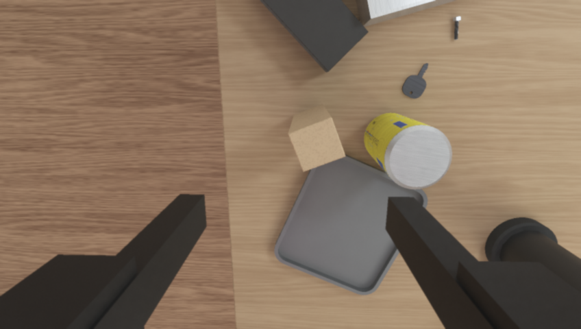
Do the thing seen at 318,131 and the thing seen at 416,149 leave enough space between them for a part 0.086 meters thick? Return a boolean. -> False
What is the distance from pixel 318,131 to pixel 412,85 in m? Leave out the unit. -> 0.198
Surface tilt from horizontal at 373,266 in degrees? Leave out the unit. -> 0
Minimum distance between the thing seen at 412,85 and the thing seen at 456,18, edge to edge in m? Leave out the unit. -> 0.039
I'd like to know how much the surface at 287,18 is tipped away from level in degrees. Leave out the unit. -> 0
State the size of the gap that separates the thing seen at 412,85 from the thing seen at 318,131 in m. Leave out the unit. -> 0.102
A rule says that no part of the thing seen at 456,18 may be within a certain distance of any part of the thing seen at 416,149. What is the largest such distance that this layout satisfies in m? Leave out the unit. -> 0.108
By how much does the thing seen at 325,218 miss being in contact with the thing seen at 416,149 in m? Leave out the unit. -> 0.012
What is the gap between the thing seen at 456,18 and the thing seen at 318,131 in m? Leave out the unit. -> 0.178
